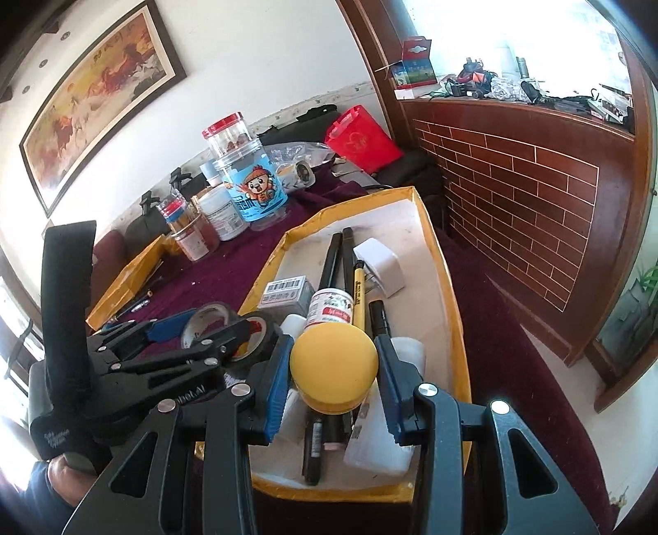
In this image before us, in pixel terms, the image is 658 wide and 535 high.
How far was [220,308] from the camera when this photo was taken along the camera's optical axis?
194 mm

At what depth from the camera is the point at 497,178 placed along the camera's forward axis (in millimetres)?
666

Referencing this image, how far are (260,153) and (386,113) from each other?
132.3 centimetres

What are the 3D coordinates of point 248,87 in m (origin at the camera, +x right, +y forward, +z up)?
(-0.551, 1.275, 1.277)

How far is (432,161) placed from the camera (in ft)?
3.404

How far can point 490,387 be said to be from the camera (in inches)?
5.45

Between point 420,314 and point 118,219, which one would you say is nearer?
point 420,314

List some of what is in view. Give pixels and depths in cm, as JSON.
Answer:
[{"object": "yellow-capped bottle", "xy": [333, 370], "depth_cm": 10.3}]

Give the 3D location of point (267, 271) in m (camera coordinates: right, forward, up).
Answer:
(-0.076, 0.295, 0.008)

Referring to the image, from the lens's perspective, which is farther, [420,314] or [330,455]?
[420,314]

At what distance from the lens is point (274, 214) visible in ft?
1.529

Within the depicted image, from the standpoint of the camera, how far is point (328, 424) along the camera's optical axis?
0.497ft

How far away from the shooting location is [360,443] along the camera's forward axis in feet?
0.351

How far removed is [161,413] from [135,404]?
37mm

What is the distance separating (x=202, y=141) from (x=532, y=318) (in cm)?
212.3

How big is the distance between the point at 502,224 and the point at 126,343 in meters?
1.022

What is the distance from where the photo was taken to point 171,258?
0.610 m

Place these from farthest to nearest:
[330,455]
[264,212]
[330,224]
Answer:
[264,212]
[330,224]
[330,455]
